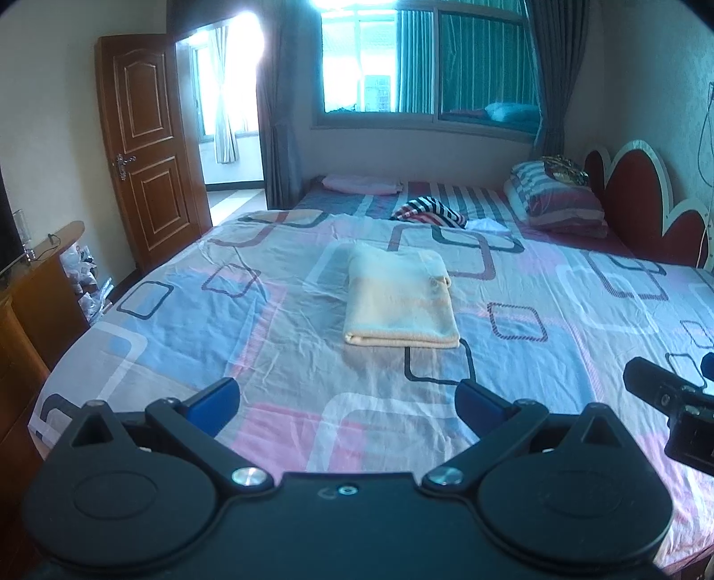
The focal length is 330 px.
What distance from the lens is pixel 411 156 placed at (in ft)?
6.906

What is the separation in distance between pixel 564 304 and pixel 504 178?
1824 mm

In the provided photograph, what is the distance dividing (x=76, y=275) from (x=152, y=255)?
910 millimetres

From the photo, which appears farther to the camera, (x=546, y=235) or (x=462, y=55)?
(x=462, y=55)

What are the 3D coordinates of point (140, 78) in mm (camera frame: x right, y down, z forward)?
(-1511, -1629, 1640)

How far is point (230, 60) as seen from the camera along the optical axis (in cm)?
304.2

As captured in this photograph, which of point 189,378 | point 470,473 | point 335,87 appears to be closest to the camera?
point 470,473

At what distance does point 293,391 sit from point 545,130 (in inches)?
90.63

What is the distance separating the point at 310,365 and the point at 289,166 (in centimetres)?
204.0

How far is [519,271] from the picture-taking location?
0.691m

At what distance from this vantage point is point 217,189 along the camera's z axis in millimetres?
3848

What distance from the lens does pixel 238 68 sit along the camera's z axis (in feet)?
10.197

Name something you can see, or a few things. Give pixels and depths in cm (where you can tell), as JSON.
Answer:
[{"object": "pale cream folded cloth", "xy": [401, 299], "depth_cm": 55.9}, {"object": "red scalloped headboard", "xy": [633, 196]}]

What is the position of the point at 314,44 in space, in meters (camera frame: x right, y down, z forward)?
(-0.238, -1.798, 1.795)

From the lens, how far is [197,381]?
17.12 inches

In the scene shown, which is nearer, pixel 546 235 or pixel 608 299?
pixel 608 299

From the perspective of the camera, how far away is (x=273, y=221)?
0.895 metres

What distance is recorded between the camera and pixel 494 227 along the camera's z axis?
56.84 inches
